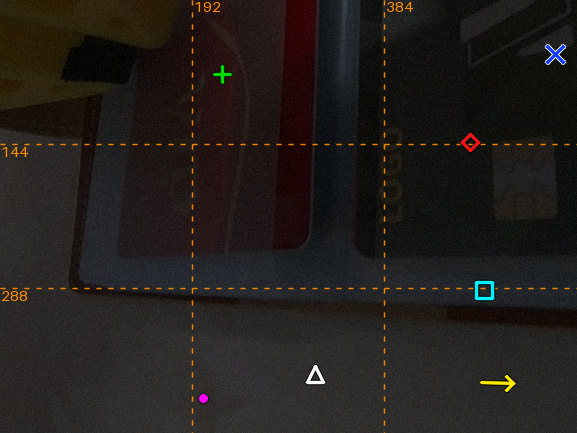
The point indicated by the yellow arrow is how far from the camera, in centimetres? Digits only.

9.3

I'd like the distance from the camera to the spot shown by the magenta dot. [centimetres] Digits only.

13.0

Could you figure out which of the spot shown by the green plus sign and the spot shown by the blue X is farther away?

spot shown by the green plus sign

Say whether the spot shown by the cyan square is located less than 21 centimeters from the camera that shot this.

yes

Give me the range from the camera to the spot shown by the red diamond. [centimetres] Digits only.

9.1

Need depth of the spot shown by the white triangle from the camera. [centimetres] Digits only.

11.4

